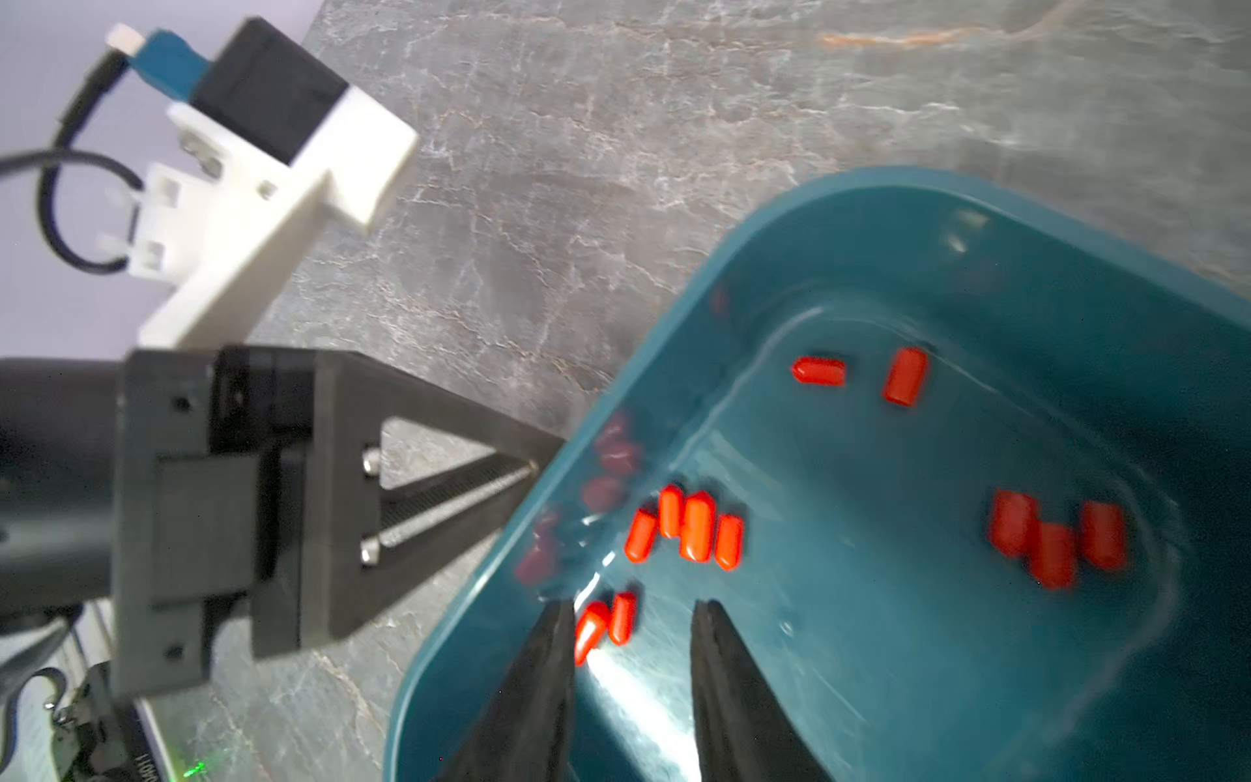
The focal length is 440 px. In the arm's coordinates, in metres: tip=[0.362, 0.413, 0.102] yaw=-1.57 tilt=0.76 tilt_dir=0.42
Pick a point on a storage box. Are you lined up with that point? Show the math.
Storage box: pixel (1057, 229)
Where the gripper would land, going straight down: (708, 566)
Offset right in the picture ≈ 0.092 m
Offset up in the picture ≈ 0.080 m
Picture right, in the arm's axes = (cos(yaw), sin(yaw)) = (cos(-1.57), sin(-1.57)) = (0.001, -1.000)
Picture up, in the arm's axes = (-sin(yaw), cos(yaw)) = (1.000, 0.001)
Move = offset right × picture right + offset up × picture up = 0.092 × (0.001, -1.000) + 0.080 × (1.000, 0.001) = (0.080, -0.092) m
New position = tip + move = (0.362, 0.413) + (0.080, -0.092) = (0.442, 0.321) m
Distance to move = √(0.080² + (-0.092)²) = 0.122 m
Lined up (within 0.02 m)? 0.122 ≥ 0.02, so no
